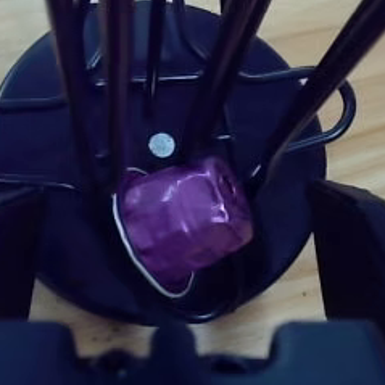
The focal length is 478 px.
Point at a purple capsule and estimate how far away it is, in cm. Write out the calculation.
Pixel: (183, 216)
Edges: (130, 246), (237, 185)
Span in the image = sqrt((237 - 130)^2 + (246 - 185)^2) = 123 px
Actual span ≈ 3.1 cm
Depth = focal length * actual span / span in the image = 478 * 3.1 / 123 = 12.0 cm
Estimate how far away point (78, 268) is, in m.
0.142
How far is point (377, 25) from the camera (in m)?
0.066
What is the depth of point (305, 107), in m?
0.091
